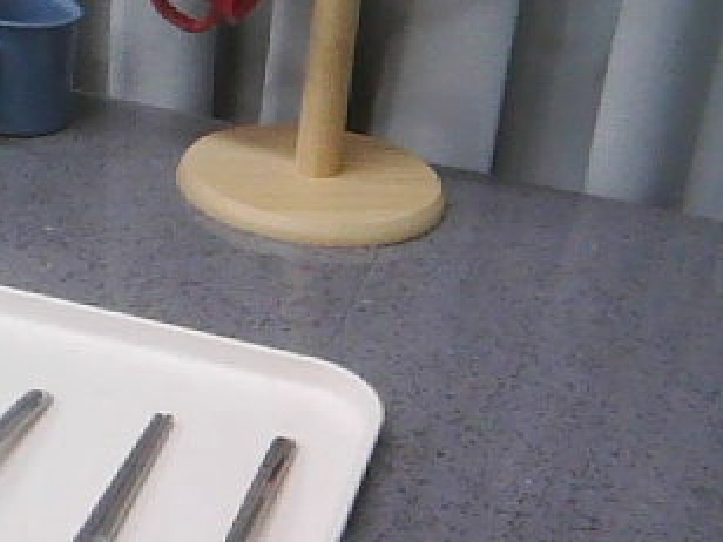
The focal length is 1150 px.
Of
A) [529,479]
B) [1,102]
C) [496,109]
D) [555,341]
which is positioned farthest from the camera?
[496,109]

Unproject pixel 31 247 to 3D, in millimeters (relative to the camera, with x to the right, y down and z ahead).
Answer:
(-154, -11, 536)

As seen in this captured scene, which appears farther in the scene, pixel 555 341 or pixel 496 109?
pixel 496 109

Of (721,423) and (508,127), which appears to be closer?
(721,423)

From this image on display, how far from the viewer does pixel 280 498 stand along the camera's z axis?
0.391 metres

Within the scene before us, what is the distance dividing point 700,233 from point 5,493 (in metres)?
0.435

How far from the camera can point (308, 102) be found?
62.3 cm

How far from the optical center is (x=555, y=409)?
0.473 metres

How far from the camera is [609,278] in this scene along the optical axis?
0.596 meters

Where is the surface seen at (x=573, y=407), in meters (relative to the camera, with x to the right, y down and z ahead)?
(0.087, 0.056, 0.477)

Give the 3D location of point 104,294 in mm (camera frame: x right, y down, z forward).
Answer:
(-114, 10, 507)

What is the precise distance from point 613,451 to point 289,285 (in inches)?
6.73

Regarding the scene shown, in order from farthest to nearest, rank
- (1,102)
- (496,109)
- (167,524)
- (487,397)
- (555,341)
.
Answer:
(496,109) > (1,102) > (555,341) > (487,397) > (167,524)

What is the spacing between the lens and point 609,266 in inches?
23.92

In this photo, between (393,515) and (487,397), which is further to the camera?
(487,397)

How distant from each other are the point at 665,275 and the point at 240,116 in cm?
28.9

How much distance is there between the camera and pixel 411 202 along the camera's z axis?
0.619 meters

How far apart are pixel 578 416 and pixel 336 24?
0.248 m

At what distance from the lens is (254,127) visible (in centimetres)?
68.8

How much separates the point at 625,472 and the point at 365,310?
0.476 feet

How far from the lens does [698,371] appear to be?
0.519 meters

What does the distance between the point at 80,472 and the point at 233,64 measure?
400 millimetres

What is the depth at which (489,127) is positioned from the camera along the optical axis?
69.8cm
